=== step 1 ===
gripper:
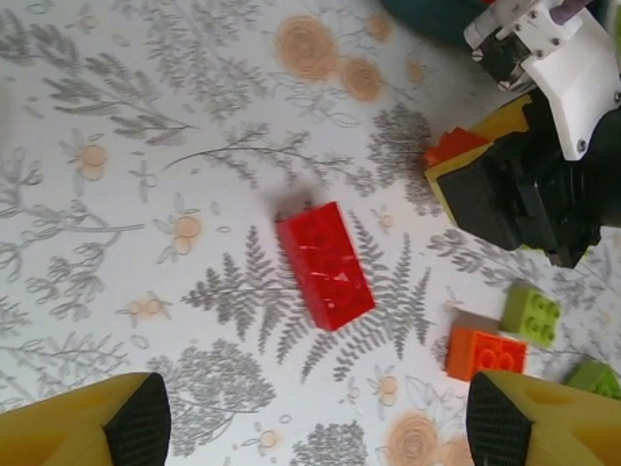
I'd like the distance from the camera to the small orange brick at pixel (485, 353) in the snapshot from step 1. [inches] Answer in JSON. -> {"answer_in": 13.3}
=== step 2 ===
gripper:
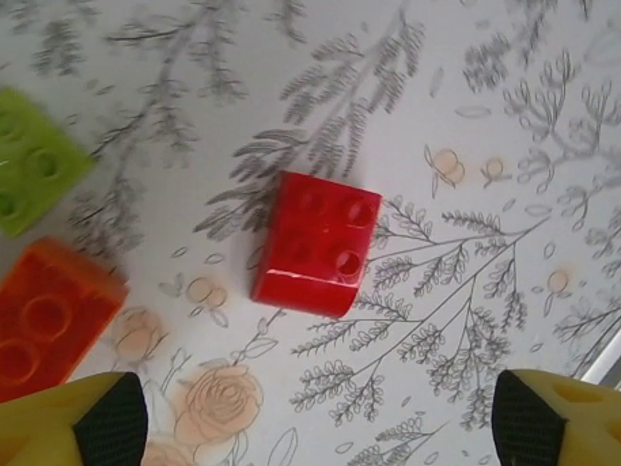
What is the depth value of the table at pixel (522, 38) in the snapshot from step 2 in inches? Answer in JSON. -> {"answer_in": 7.7}
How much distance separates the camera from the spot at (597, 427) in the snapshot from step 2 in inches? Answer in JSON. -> {"answer_in": 2.7}
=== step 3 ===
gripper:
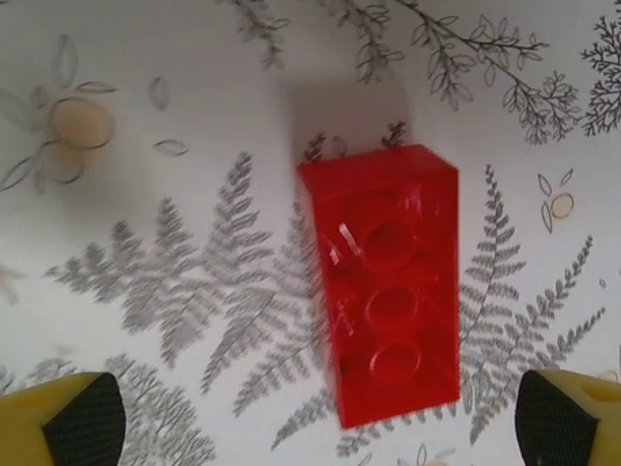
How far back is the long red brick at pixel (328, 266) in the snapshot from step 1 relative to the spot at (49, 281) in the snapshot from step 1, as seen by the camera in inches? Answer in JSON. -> {"answer_in": 1.6}
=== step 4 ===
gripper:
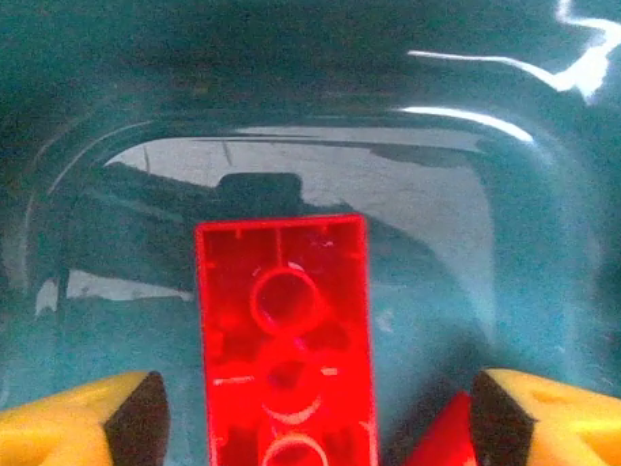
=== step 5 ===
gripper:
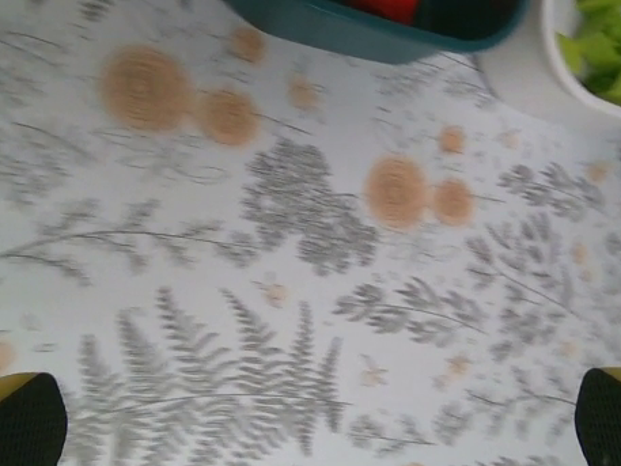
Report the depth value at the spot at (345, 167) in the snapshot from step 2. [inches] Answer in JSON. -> {"answer_in": 7.4}
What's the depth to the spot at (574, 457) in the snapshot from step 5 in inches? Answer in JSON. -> {"answer_in": 14.4}
